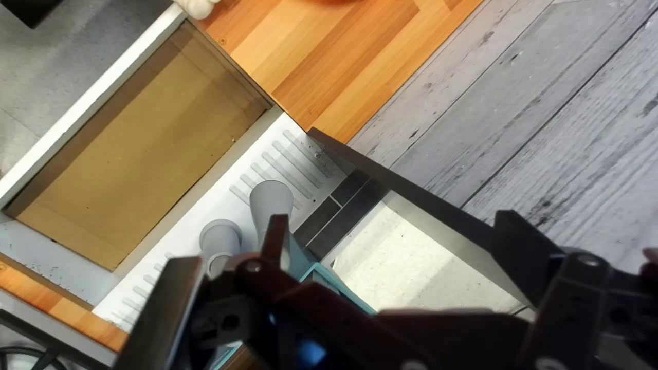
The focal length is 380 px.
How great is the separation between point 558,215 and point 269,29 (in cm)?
32.3

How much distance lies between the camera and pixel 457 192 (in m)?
0.27

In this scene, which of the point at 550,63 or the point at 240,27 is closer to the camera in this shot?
the point at 550,63

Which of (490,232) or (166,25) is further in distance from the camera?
(166,25)

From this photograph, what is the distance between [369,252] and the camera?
15.37 inches

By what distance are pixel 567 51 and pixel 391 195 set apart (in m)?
0.17

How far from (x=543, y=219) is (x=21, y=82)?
1054mm

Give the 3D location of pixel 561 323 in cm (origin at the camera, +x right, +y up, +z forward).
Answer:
(5.1, -3.0, 8.2)

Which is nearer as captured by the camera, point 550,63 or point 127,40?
point 550,63

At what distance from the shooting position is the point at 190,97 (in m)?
0.48

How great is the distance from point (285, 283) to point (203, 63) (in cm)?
43.6

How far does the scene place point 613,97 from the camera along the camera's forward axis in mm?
229

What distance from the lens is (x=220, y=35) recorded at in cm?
38.7

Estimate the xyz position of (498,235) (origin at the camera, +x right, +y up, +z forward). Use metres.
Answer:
(0.071, -0.020, 0.157)

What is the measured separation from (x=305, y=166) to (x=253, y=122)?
0.12 metres

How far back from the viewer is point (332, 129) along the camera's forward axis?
44.4cm

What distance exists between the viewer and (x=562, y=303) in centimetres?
9.0

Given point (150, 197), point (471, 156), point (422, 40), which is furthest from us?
point (150, 197)

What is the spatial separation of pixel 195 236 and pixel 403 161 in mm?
254

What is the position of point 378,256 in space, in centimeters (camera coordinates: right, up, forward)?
(5.2, -7.3, 39.3)

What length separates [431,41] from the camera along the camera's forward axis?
1.466 feet

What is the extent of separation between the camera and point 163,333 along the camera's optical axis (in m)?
0.09

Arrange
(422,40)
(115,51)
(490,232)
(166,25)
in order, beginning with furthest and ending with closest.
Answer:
(115,51) > (422,40) > (166,25) > (490,232)
